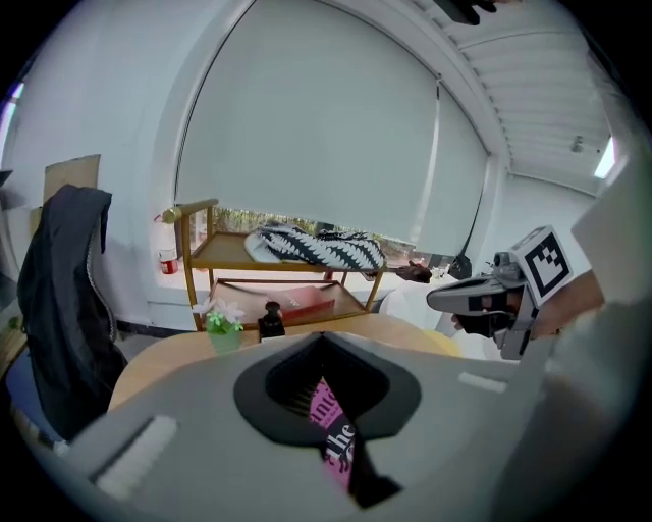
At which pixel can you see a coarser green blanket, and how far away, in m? The camera can't see the coarser green blanket from here.
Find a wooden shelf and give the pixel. 204,262
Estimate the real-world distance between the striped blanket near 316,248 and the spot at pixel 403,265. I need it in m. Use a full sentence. Between the striped blanket near 316,248 and the spot at pixel 403,265, the distance is 1.377 metres.
